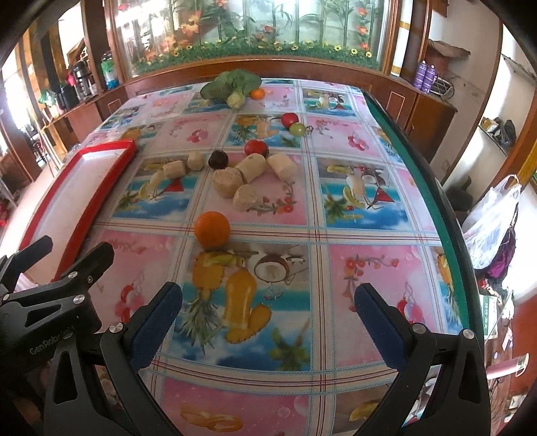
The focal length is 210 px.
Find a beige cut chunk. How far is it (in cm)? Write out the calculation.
Position in the image: (226, 180)
Opposite edges: (213, 186), (242, 179)
Apparent size = √((242 - 213)² + (186 - 179)²) = 30 px
Real size ≈ 3.4 cm
Depth = focal length · real size / apparent size = 210 · 3.4 / 30 = 23.8 cm
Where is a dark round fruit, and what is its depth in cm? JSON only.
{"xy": [218, 159], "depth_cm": 26.4}
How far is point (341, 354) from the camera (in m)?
0.144
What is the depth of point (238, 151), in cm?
30.1
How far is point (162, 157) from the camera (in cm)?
30.2
